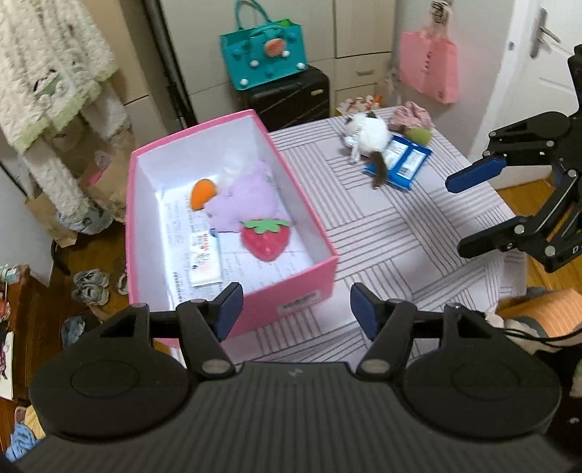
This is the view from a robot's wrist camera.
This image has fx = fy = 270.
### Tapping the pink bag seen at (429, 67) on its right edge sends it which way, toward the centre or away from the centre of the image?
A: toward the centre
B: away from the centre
A

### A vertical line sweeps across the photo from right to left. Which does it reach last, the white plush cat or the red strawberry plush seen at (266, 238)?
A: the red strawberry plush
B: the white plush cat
A

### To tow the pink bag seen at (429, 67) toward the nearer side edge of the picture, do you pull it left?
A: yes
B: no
B

